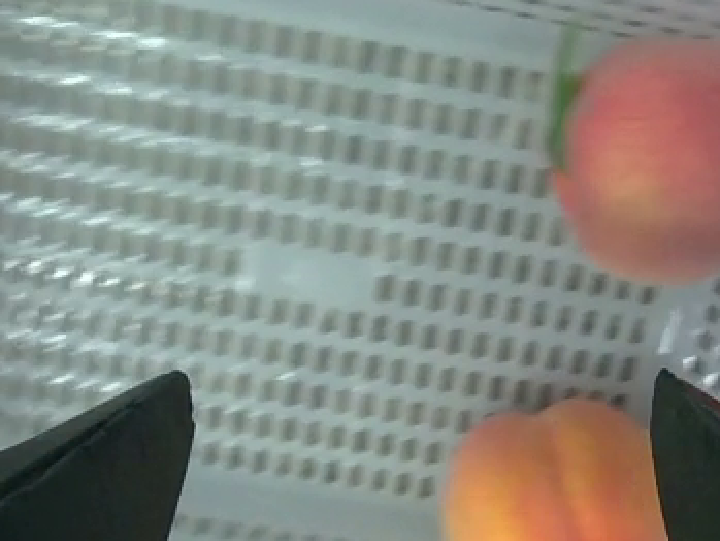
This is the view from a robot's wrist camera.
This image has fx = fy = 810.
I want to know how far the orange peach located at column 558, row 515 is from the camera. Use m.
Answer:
0.241 m
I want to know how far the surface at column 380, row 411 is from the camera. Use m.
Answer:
0.310 m
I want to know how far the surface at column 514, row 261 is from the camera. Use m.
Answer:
0.288 m
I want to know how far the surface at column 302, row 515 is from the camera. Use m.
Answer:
0.319 m
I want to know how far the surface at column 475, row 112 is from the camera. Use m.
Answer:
0.279 m
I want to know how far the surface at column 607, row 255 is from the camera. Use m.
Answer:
0.221 m
